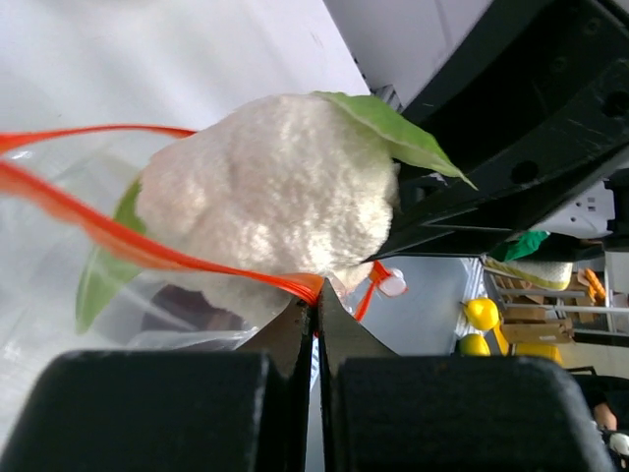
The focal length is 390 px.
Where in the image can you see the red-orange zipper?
(157, 251)

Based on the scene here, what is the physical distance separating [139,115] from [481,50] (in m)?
0.305

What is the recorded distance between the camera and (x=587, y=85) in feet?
0.400

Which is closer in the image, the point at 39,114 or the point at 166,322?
the point at 39,114

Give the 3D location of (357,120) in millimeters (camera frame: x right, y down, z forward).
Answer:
(15, -40, 133)

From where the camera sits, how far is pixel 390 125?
0.128 m

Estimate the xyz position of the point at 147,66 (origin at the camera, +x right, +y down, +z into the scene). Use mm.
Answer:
(-157, -158, 359)

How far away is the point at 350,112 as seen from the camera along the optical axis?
133 millimetres

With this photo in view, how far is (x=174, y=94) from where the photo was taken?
1.242 ft

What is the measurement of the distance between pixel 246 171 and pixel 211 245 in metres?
0.031

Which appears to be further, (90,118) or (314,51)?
(314,51)

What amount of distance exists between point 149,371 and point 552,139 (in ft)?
0.477

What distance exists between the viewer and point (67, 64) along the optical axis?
1.009 ft

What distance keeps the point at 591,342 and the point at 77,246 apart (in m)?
5.048

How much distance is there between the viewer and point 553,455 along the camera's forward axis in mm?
28

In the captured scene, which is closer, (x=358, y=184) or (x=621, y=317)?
(x=358, y=184)

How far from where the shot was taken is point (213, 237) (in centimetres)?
14.5

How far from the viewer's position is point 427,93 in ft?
0.540
